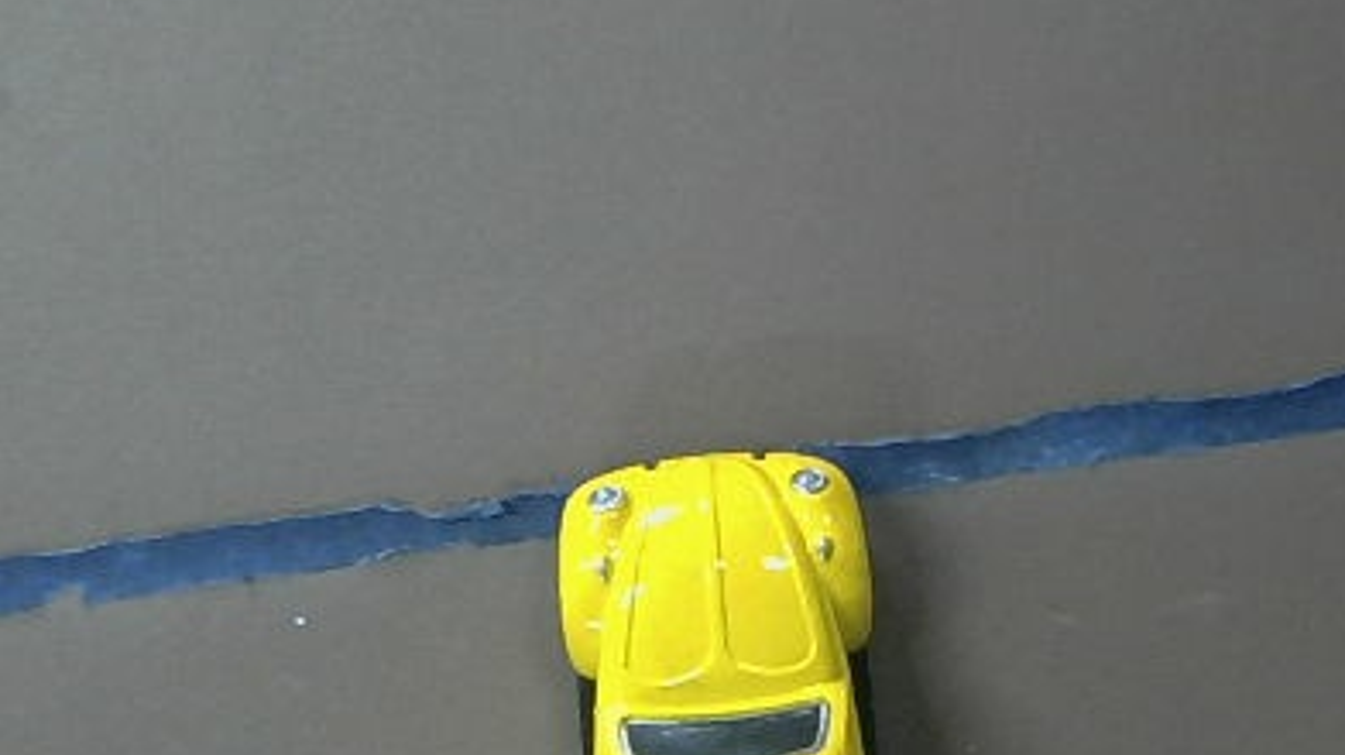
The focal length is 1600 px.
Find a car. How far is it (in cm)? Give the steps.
Location: (715, 571)
Edge pixels: (585, 752), (866, 729)
Apparent size = √((866 - 585)² + (752 - 729)²) = 282 px
Actual size ≈ 4.0 cm
Distance from the camera = focal length · actual size / apparent size = 1600 · 4.0 / 282 = 22.7 cm
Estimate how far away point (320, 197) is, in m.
0.264
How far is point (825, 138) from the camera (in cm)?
26.7
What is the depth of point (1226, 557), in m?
0.263
